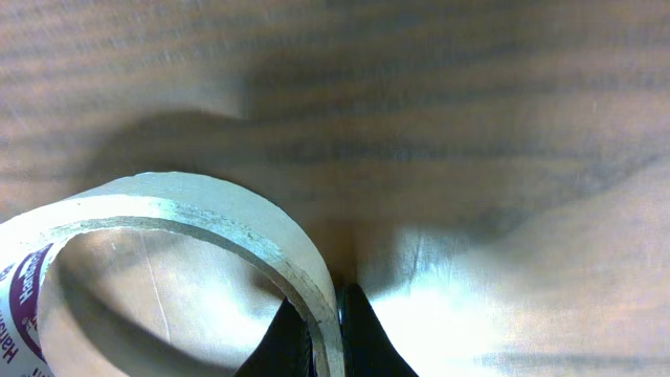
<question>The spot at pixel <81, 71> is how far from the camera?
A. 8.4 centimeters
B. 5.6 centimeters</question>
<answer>A.</answer>
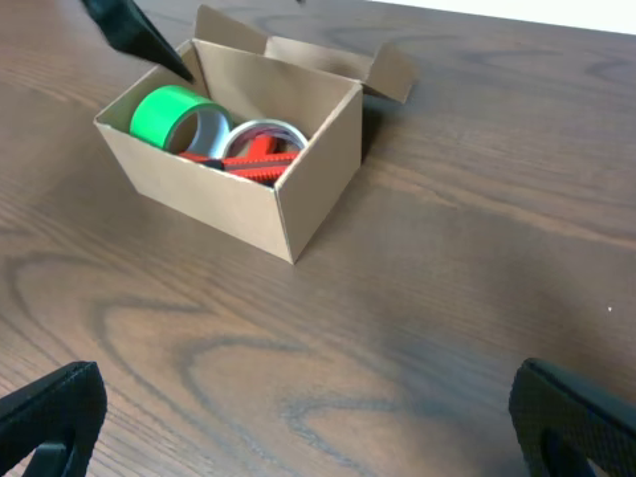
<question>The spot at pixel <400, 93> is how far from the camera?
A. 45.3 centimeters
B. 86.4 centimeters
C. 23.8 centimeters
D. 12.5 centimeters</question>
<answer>A.</answer>
